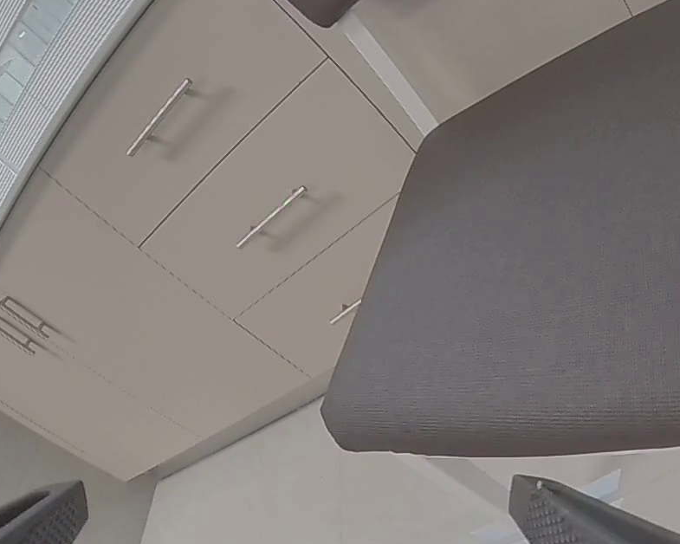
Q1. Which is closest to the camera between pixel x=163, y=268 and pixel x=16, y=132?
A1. Pixel x=163, y=268 is closer.

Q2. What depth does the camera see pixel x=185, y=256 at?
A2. About 736 millimeters.

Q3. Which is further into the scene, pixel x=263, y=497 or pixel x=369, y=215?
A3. Pixel x=263, y=497 is deeper.

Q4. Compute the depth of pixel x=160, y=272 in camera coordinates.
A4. Maybe 753 millimeters.

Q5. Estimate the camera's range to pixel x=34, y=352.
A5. I'd say 871 millimeters.

